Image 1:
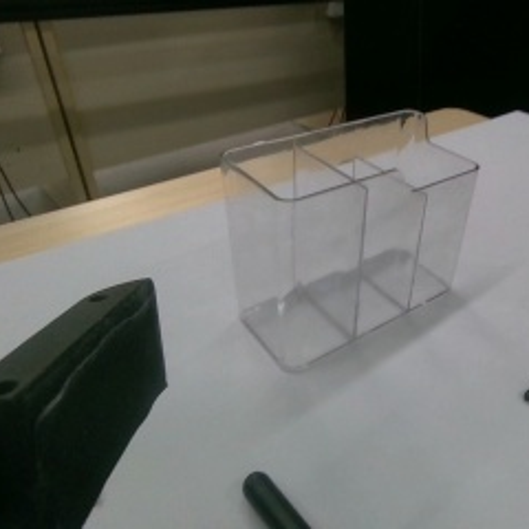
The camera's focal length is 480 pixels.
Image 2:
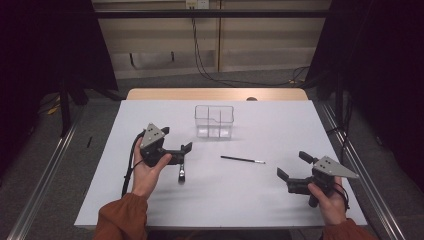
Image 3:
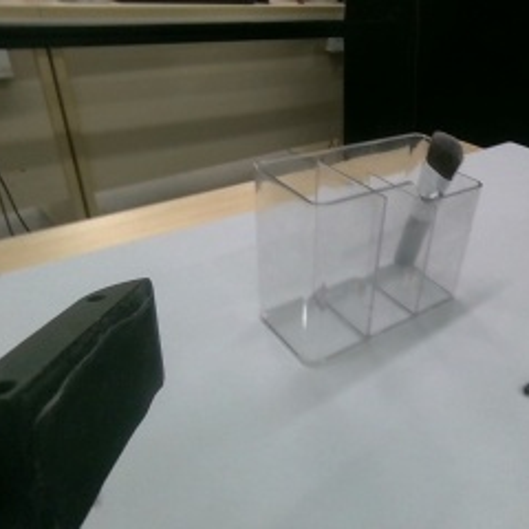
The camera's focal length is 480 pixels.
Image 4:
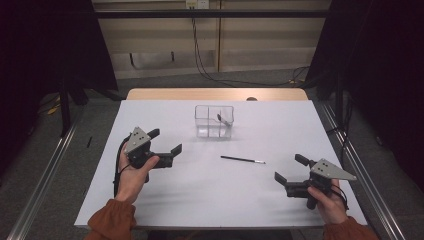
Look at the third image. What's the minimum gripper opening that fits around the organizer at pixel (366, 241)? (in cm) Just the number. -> 13
